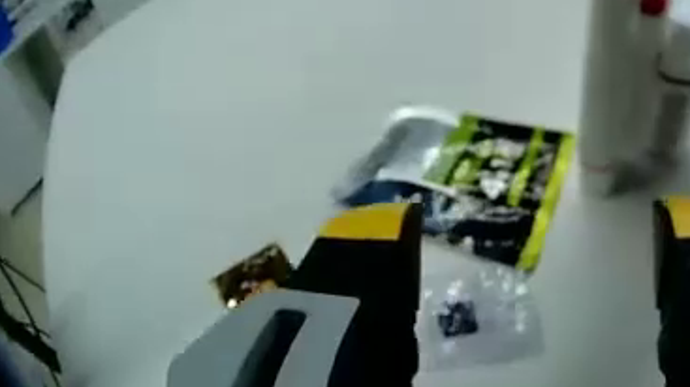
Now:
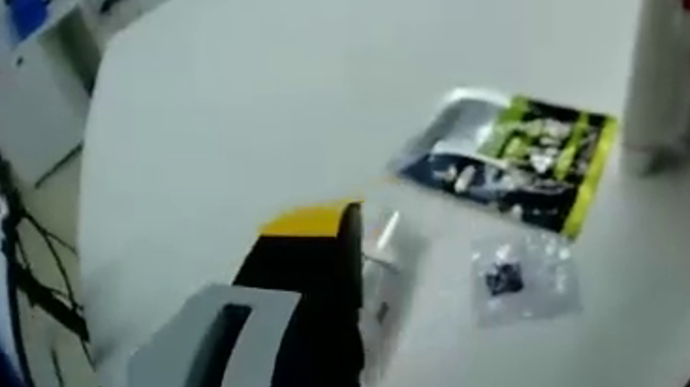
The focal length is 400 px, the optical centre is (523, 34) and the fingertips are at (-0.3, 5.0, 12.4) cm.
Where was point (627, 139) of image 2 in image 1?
[585, 157]
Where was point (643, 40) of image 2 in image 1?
[596, 44]
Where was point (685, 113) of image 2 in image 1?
[649, 127]
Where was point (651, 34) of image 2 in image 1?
[603, 38]
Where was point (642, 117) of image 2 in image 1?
[599, 131]
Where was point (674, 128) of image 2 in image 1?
[636, 143]
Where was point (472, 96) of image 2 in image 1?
[419, 115]
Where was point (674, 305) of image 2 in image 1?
[641, 342]
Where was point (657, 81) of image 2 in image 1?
[613, 90]
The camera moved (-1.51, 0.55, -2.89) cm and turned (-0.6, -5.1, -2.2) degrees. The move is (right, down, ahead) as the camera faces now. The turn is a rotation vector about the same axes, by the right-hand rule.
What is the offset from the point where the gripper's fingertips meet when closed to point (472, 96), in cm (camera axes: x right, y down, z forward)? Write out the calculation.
Same point in image 1: (419, 115)
Lens distortion: too large to triangulate
Depth by eye: about 36.6 cm
Right of the camera = (x - centre x) * depth / focal length = (472 - 523) * 36.6 / 400 = -4.7 cm
Down from the camera = (y - centre y) * depth / focal length = (96 - 34) * 36.6 / 400 = 5.7 cm
Offset = (right, down, depth) - fingertips = (-4.7, 5.7, 36.6) - (-0.3, 5.0, 12.4) = (-4.4, 0.7, 24.2) cm
Would the fingertips close on that exact spot? no
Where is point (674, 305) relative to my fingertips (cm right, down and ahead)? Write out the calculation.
Same point in image 1: (641, 342)
Lens distortion: too large to triangulate
Depth by eye: about 18.9 cm
Right of the camera: about 9.1 cm
Down from the camera: about 16.4 cm
Offset = (right, down, depth) - fingertips = (9.1, 16.4, 18.9) - (-0.3, 5.0, 12.4) = (9.4, 11.4, 6.5) cm
Would the fingertips close on that exact spot? no
